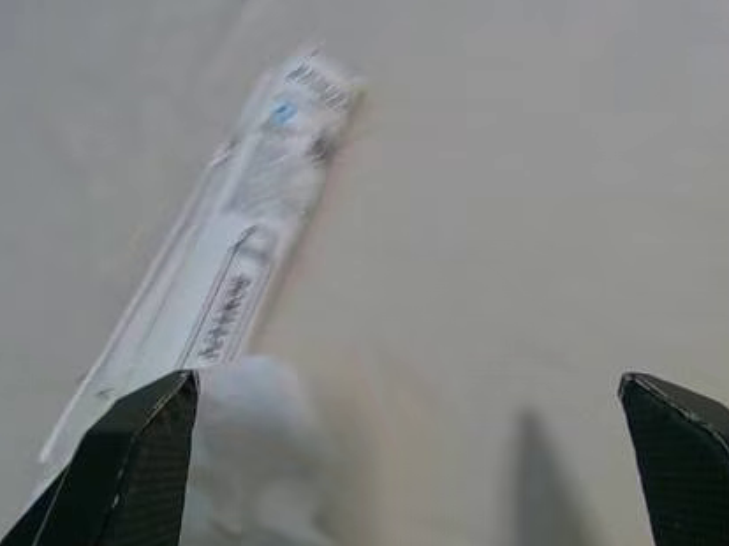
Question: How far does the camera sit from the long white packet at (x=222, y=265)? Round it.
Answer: ~21 centimeters

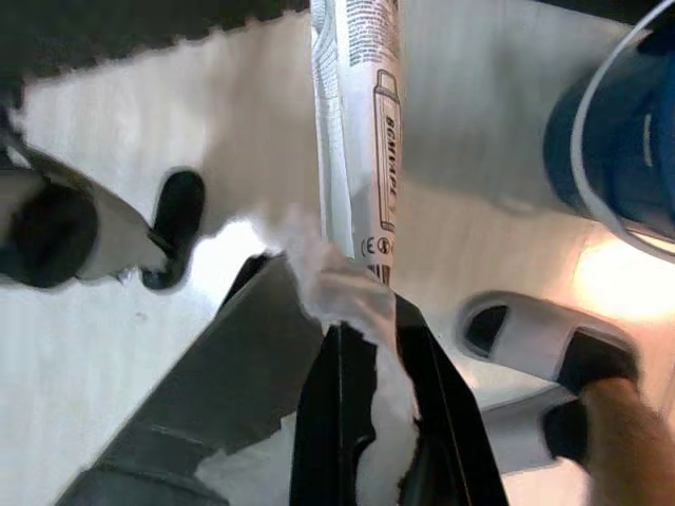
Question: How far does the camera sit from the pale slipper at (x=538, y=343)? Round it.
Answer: ~60 centimeters

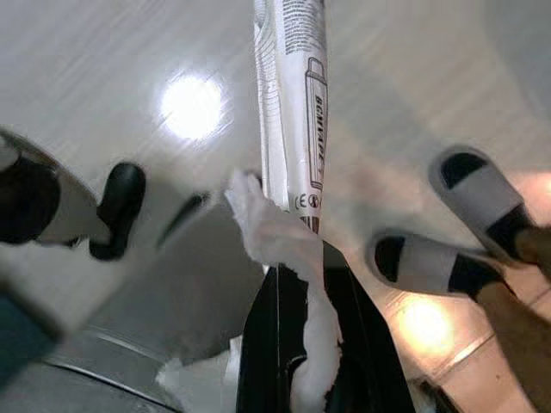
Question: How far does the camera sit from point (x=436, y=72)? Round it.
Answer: ~59 centimeters

